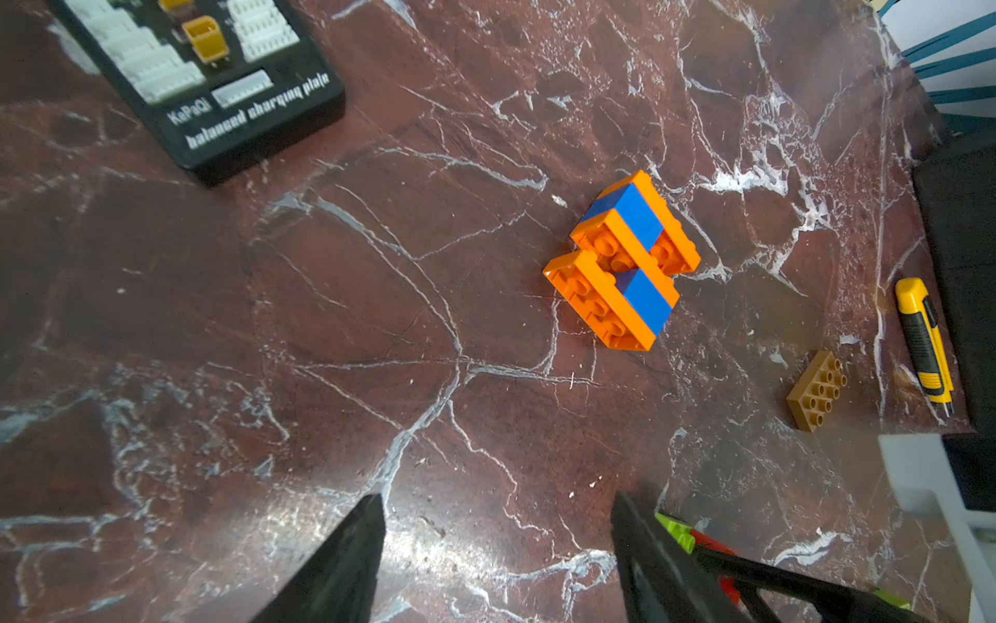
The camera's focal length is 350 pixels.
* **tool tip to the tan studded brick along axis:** 16 cm.
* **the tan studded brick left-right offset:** Right 26 cm.
